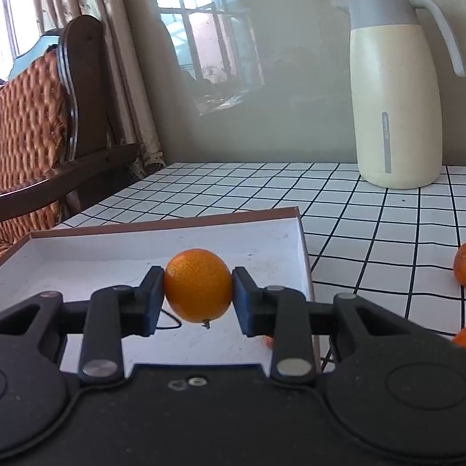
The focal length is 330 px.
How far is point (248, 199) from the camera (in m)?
0.472
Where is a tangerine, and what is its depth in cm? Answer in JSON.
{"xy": [197, 279], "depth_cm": 12.1}
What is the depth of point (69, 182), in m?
0.618
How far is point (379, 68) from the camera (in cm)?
34.5
